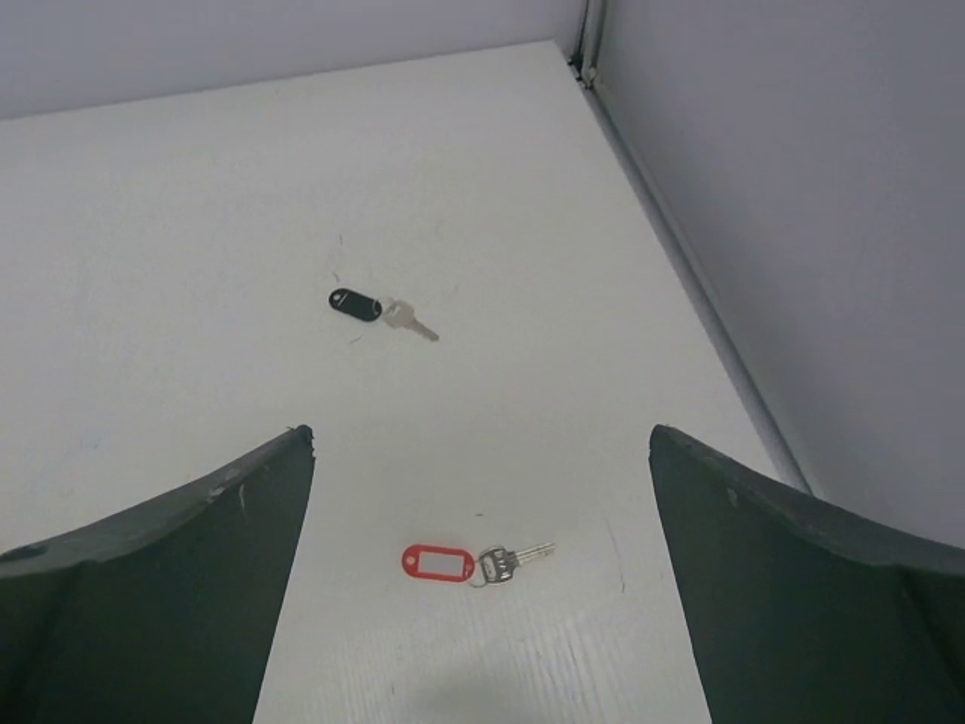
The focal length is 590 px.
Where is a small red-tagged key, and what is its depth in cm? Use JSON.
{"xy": [424, 561], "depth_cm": 38.9}
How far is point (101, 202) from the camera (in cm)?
54.8
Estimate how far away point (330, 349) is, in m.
0.474
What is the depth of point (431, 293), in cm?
50.2
